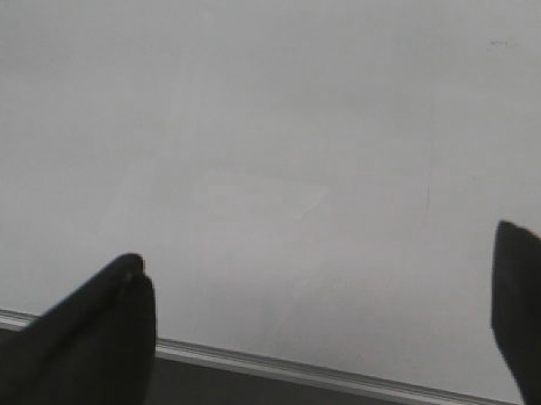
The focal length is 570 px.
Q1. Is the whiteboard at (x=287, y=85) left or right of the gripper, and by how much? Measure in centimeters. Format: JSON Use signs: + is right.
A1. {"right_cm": -2.0}

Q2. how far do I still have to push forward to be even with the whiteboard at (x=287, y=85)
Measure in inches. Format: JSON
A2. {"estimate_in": 8.2}

